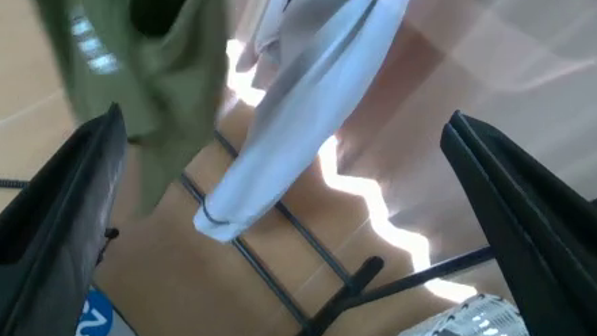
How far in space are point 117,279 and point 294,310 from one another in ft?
1.367

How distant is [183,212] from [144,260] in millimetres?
147

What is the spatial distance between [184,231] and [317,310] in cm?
37.1

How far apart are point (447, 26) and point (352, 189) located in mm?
534

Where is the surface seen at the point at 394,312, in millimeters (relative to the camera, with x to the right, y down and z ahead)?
(236, 358, 1135)

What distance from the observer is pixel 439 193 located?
42.63 inches

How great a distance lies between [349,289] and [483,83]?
1.887ft

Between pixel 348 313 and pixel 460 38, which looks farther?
pixel 348 313

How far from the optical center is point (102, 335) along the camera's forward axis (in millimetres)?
713

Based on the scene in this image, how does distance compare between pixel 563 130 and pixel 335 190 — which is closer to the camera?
pixel 563 130

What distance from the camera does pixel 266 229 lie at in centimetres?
111.3

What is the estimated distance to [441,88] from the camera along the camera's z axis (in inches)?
35.61

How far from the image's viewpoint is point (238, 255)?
3.499 feet

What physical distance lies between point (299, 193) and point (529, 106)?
58.0 centimetres

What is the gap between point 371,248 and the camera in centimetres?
118.0

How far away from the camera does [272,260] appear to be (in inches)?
42.87

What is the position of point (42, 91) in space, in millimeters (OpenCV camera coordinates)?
(-676, -201, 1093)

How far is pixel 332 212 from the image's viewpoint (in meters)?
1.186

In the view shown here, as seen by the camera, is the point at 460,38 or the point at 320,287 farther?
the point at 320,287

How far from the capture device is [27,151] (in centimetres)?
102.3

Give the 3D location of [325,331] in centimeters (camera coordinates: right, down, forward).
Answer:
(6.2, 38.4, 106.4)
